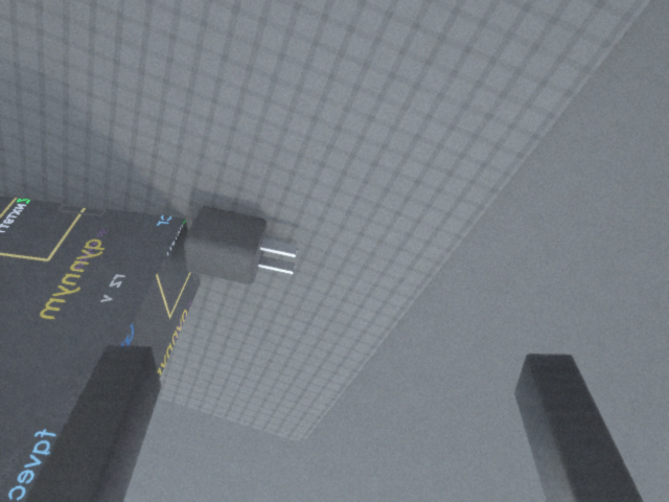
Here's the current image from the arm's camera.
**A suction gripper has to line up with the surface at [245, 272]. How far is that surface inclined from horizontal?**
~2 degrees

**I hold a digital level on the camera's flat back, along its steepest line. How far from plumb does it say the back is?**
~44 degrees

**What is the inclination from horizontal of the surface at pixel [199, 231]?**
~89 degrees

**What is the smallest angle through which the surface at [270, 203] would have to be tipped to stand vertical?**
~90 degrees

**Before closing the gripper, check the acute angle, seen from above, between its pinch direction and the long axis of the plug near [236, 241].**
~8 degrees

